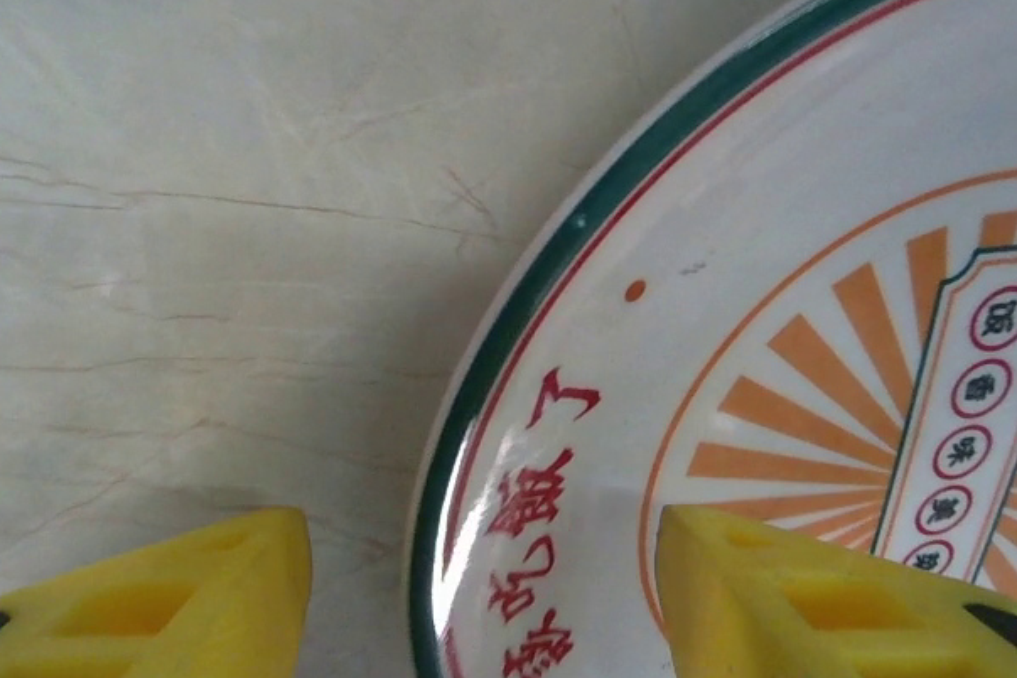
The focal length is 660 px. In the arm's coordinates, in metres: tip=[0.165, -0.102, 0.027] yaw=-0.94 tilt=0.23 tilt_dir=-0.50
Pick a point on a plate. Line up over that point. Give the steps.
Plate: at (766, 321)
Spot straight below the gripper: (478, 526)
Offset right in the picture ~ 0.044 m
Offset up in the picture ~ 0.027 m
Picture right, in the arm's axes = (cos(yaw), sin(yaw)) = (cos(-0.94), sin(-0.94)) = (0.590, -0.808)
Picture up, in the arm's axes = (-sin(yaw), cos(yaw)) = (0.808, 0.590)
Move = offset right * picture right + offset up * picture up = 0.044 * (0.590, -0.808) + 0.027 * (0.808, 0.590) = (0.048, -0.020) m
Target = tip + move = (0.165, -0.102) + (0.048, -0.020) = (0.213, -0.122) m
Distance to move = sqrt(0.048**2 + (-0.020)**2) = 0.052 m
Lined up already (within 0.02 m)? 0.052 >= 0.02, so no
